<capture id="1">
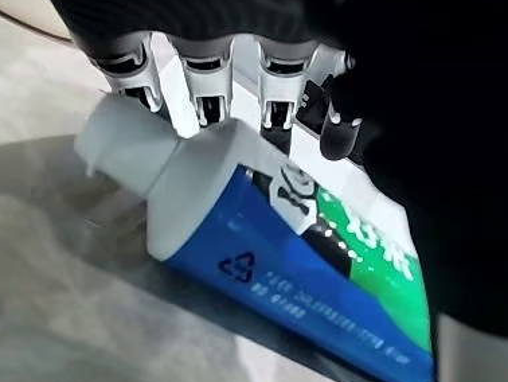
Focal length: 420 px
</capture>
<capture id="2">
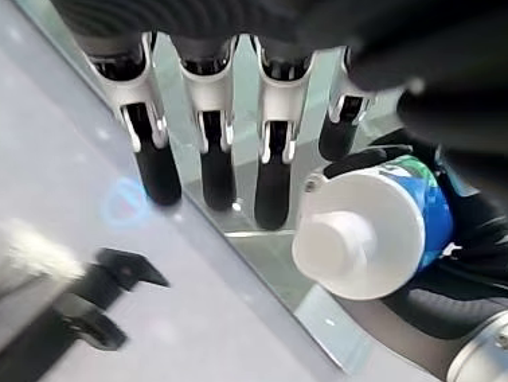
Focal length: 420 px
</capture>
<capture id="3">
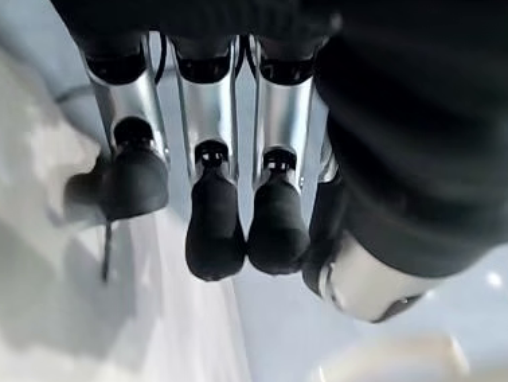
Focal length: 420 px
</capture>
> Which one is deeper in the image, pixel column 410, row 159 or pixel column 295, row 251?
pixel column 295, row 251
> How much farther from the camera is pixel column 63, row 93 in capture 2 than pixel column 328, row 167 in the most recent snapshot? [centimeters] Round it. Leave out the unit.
37
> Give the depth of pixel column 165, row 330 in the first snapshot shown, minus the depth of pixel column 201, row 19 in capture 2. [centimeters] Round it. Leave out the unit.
5
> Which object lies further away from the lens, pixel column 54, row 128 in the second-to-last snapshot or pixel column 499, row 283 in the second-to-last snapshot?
pixel column 54, row 128 in the second-to-last snapshot
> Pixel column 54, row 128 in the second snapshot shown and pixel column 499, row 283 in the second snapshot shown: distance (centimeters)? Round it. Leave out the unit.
45
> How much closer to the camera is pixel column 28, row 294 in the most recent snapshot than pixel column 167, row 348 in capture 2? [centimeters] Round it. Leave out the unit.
42
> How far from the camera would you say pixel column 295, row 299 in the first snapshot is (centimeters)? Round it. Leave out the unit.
15
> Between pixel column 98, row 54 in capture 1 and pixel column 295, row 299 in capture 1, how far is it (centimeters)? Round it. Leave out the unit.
10
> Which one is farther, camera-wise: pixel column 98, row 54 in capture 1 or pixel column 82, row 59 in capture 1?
pixel column 82, row 59 in capture 1
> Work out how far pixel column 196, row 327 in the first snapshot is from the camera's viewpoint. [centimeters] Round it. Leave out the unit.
15
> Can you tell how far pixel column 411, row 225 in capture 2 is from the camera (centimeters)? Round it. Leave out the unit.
20
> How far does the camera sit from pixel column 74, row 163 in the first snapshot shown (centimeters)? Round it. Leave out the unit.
17
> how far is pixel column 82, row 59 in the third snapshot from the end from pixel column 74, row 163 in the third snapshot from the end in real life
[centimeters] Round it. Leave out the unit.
10
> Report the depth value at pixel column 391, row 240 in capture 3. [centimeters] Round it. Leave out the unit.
9
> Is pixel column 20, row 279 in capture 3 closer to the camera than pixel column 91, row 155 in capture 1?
Yes
